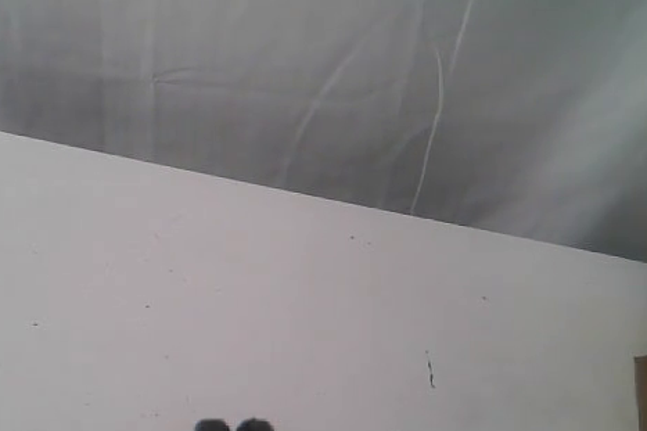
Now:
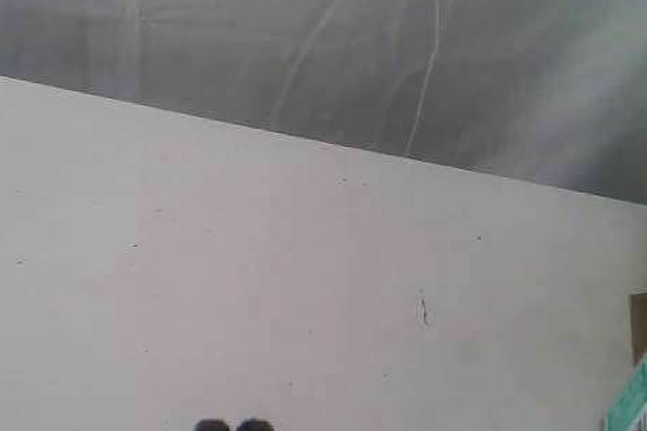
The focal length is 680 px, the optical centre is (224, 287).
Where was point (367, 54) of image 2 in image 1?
[374, 115]
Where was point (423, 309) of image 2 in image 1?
[430, 374]
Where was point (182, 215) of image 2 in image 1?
[193, 277]
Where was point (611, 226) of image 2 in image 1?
[617, 287]
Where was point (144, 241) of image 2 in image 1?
[156, 304]
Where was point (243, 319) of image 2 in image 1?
[252, 385]
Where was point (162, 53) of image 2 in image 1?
[174, 113]
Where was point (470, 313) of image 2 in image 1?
[477, 379]
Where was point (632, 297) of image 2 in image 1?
[636, 360]
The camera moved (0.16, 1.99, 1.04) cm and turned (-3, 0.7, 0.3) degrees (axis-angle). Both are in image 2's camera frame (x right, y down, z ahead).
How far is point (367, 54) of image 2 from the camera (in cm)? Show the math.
In image 1: (374, 115)
Lens distortion: small
Corrected for the turn = (374, 115) rotated by (3, -0.7, -0.3) degrees = (366, 76)
Shift in y = 76 − 54 = 22 px
Pixels from centre = 76 − 287 = -211 px
Depth = (focal length × move down − pixels from centre × move ahead) / shift = (680 × 1.99 − (-211) × 1.04) / 22 = (1353.2 − (-219.44)) / 22 = 1572.64 / 22 = 71.5 cm
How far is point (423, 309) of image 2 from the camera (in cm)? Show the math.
In image 1: (430, 374)
Lens distortion: small
Corrected for the turn = (430, 374) rotated by (3, -0.7, -0.3) degrees = (420, 337)
Shift in y = 337 − 309 = 28 px
Pixels from centre = 337 − 287 = 50 px
Depth = (focal length × move down − pixels from centre × move ahead) / shift = (680 × 1.99 − 50 × 1.04) / 28 = (1353.2 − 52) / 28 = 1301.2 / 28 = 46.5 cm
